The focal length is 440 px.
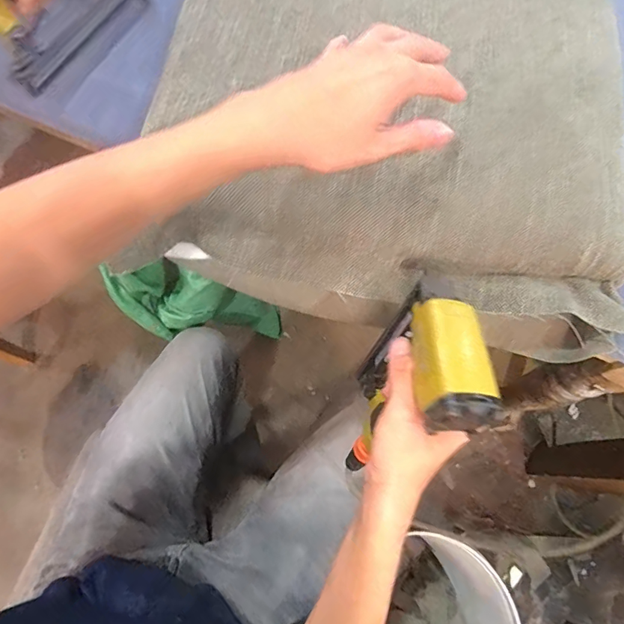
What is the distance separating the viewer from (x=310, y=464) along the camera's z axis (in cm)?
58.5

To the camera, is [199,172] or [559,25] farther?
[559,25]

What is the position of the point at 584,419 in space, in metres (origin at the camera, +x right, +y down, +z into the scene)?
(0.728, 0.288, 1.151)

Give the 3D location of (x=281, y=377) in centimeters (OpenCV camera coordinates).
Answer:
(-8.1, 17.6, 116.2)

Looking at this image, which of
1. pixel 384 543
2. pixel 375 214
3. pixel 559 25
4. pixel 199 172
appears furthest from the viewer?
pixel 559 25

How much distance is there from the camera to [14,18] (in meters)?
0.424

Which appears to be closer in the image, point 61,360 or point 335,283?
point 335,283

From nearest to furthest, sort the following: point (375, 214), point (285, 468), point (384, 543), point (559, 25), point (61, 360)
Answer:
point (384, 543)
point (375, 214)
point (559, 25)
point (285, 468)
point (61, 360)

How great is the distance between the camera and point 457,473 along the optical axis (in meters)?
1.066

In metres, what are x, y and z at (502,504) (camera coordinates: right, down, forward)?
(0.465, 0.470, 1.051)

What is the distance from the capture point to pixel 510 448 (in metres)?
1.136

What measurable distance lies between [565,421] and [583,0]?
40.56 inches

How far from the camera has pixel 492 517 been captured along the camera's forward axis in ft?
3.441

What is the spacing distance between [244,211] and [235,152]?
0.379ft

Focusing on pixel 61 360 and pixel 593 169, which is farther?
pixel 61 360

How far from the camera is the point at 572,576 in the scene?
3.385 feet

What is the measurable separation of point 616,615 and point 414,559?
55.6cm

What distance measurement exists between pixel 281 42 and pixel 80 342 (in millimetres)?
1057

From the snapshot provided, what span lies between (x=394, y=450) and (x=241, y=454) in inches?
17.28

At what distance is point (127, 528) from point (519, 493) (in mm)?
923

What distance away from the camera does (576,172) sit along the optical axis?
372 millimetres

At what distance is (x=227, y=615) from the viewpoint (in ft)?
1.540

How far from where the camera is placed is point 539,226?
366 mm
